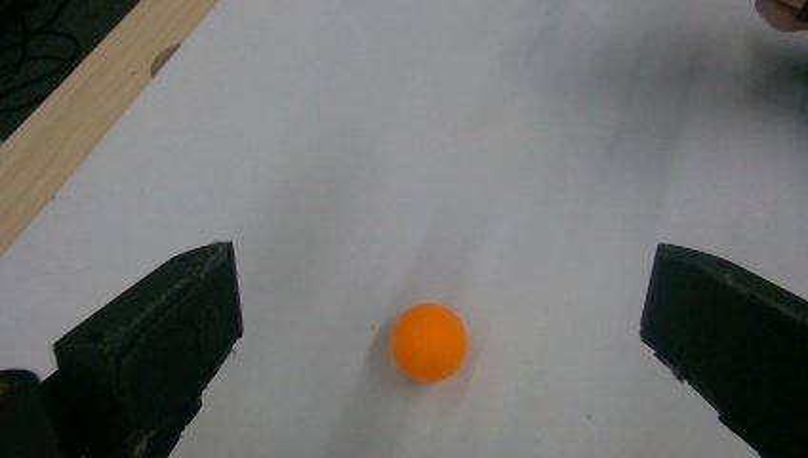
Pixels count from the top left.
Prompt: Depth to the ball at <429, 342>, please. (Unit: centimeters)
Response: 20.7 centimeters

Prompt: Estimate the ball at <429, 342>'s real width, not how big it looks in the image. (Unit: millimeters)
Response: 40 millimeters

